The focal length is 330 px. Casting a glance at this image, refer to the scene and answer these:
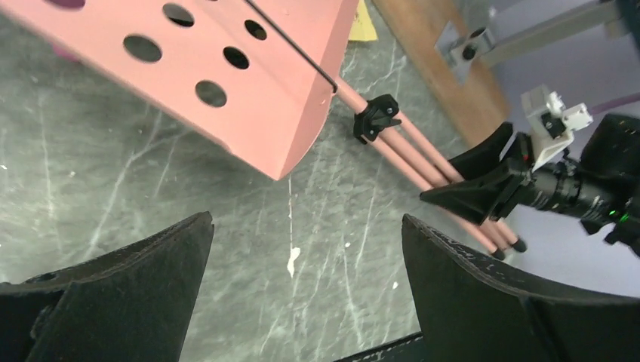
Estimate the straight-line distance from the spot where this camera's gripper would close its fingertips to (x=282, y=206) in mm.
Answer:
218

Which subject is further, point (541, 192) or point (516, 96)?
point (516, 96)

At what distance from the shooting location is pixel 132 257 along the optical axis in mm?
92

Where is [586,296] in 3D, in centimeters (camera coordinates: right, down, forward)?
(5.3, 2.2, 6.4)

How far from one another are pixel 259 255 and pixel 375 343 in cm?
20.8

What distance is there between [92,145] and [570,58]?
2.943 ft

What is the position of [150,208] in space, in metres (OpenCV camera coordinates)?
(-0.147, 0.022, 0.282)

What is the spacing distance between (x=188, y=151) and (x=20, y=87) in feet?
0.415

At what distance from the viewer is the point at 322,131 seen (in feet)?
1.364

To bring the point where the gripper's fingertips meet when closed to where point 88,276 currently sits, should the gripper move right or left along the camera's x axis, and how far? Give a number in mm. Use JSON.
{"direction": "left", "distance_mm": 49}

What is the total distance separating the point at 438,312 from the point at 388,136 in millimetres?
307

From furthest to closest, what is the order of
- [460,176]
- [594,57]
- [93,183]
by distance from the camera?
[594,57] > [460,176] > [93,183]

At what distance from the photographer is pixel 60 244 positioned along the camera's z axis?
24.2 cm

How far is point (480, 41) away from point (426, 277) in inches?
23.35

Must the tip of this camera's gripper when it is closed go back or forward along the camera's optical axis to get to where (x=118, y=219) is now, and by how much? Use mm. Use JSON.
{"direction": "forward", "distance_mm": 117}

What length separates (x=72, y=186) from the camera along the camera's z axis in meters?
0.250

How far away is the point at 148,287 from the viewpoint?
94mm

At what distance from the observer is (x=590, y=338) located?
0.050 metres

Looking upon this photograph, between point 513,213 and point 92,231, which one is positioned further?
point 513,213

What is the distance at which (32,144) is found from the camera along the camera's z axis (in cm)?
23.9

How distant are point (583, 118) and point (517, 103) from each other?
555 millimetres

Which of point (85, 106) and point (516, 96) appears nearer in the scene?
point (85, 106)

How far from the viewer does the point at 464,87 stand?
0.636m

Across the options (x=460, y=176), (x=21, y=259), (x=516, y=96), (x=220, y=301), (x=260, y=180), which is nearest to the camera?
(x=21, y=259)

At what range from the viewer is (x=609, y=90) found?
2.157ft

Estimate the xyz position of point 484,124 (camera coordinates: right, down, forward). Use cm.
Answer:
(34.4, -12.1, 67.2)

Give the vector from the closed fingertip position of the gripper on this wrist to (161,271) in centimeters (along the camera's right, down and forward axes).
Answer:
(-4.3, 1.0, -4.8)
